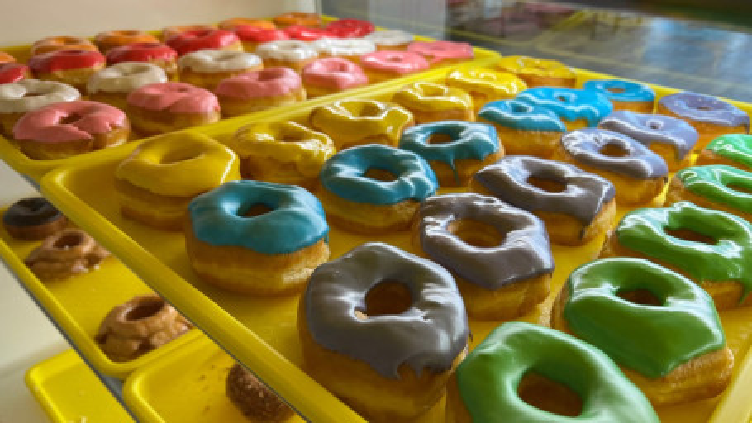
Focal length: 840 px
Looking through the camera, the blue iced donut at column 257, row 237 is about 48 centimeters away.
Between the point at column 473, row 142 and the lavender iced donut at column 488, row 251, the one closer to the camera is the lavender iced donut at column 488, row 251.
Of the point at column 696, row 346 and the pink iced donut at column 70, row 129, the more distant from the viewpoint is the pink iced donut at column 70, row 129.
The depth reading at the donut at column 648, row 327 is 42 centimeters.
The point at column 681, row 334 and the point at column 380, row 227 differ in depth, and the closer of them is the point at column 681, row 334.
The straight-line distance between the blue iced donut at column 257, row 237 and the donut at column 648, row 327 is 22 centimeters.
